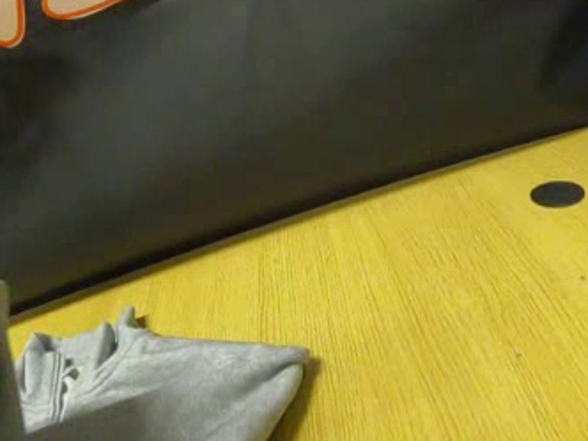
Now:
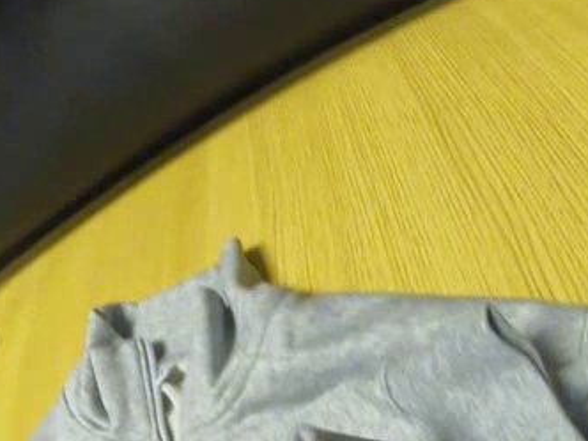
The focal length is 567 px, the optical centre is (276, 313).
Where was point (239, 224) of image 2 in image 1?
[138, 299]
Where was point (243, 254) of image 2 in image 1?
[134, 317]
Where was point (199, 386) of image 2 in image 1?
[87, 375]
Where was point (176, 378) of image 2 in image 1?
[74, 374]
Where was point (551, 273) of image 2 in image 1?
[284, 331]
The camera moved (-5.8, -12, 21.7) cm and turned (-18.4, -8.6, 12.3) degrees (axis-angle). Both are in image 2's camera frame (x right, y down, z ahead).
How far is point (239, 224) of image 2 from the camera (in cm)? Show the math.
In image 1: (138, 299)
Lens distortion: too large to triangulate
Depth by eye: about 38.7 cm
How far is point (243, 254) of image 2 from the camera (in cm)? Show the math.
In image 1: (134, 317)
Lens distortion: too large to triangulate
Depth by eye: about 36.8 cm
